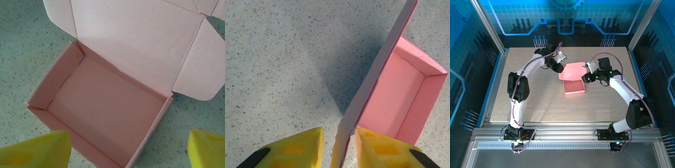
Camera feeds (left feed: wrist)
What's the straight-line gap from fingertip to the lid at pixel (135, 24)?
11.1cm
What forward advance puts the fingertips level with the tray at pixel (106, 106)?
14.2cm
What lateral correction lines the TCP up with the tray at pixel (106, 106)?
left by 2.9cm
